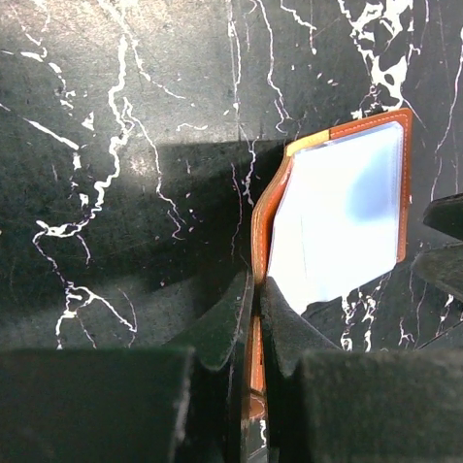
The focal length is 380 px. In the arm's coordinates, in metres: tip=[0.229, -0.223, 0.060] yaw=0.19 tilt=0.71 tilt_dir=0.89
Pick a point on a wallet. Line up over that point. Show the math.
Wallet: pixel (331, 213)
Spot straight below the gripper: (206, 239)
Offset right in the image ≈ 0.065 m
Offset up in the image ≈ 0.005 m
Image right, in the arm's axes = (cos(yaw), sin(yaw)) = (cos(0.19), sin(0.19)) = (0.982, 0.189)
Image up, in the arm's axes = (-sin(yaw), cos(yaw)) = (-0.189, 0.982)
Move = offset right · image right + offset up · image up = 0.065 · (0.982, 0.189) + 0.005 · (-0.189, 0.982) = (0.063, 0.017) m
Target = tip + move = (0.229, -0.223) + (0.063, 0.017) = (0.292, -0.206) m
Length of the move = √(0.063² + 0.017²) = 0.065 m
Lined up before the move (within 0.02 m)? 0.065 ≥ 0.02, so no
